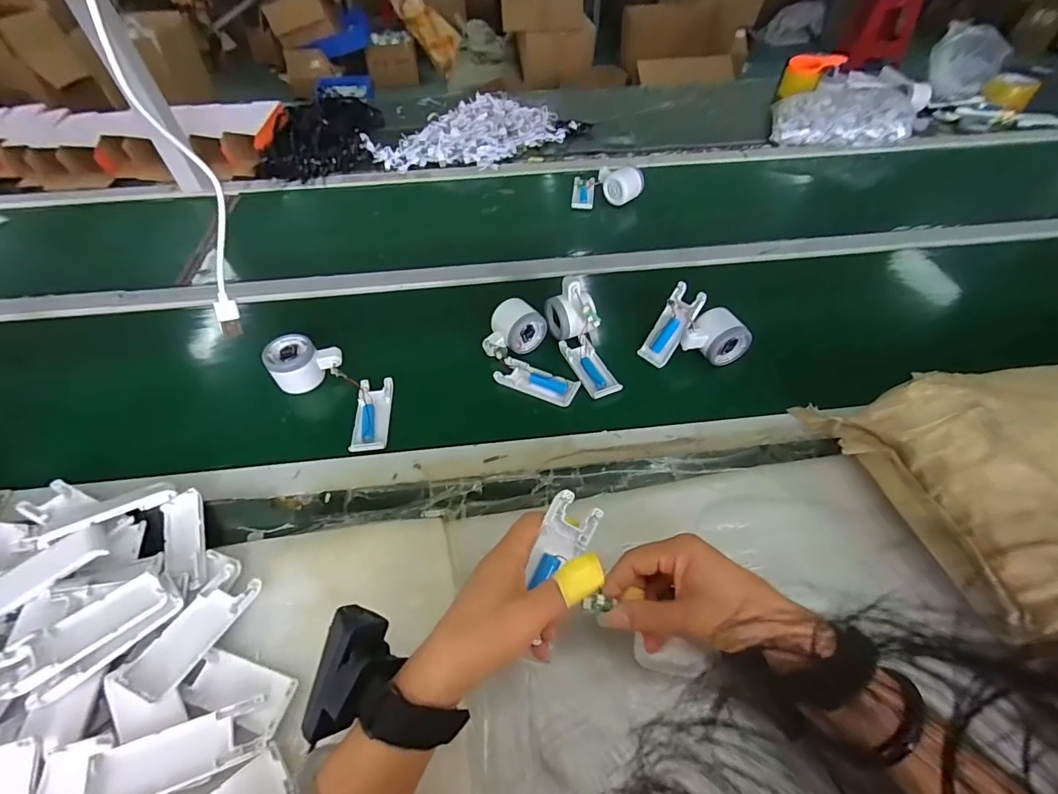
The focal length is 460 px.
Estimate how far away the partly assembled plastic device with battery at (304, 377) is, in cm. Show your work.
Edges: (271, 341), (386, 446)
True size ≈ 19.3 cm
Apparent size = √((386 − 271)² + (446 − 341)²) = 156 px
Depth = focal length × true size ÷ apparent size = 460 × 19.3 ÷ 156 = 56.9 cm
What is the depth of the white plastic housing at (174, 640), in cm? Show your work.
Edges: (132, 692), (258, 579)
True size ≈ 14.2 cm
Apparent size = √((258 − 132)² + (692 − 579)²) = 169 px
Depth = focal length × true size ÷ apparent size = 460 × 14.2 ÷ 169 = 38.7 cm
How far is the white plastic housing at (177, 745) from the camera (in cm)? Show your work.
Edges: (89, 768), (263, 704)
True size ≈ 13.3 cm
Apparent size = √((263 − 89)² + (768 − 704)²) = 185 px
Depth = focal length × true size ÷ apparent size = 460 × 13.3 ÷ 185 = 33.1 cm
